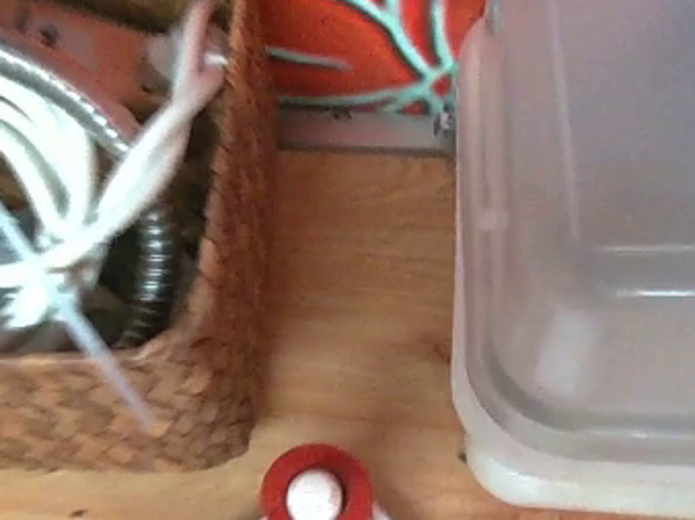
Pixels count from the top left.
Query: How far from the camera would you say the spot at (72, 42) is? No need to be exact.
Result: 12 inches.
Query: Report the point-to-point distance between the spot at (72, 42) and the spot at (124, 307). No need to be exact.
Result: 4 inches.
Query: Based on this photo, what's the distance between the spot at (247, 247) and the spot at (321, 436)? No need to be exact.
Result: 3 inches.
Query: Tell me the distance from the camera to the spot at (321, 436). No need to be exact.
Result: 11 inches.
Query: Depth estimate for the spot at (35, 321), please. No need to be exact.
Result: 9 inches.
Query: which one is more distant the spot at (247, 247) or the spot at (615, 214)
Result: The spot at (247, 247).
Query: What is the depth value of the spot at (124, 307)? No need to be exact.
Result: 10 inches.
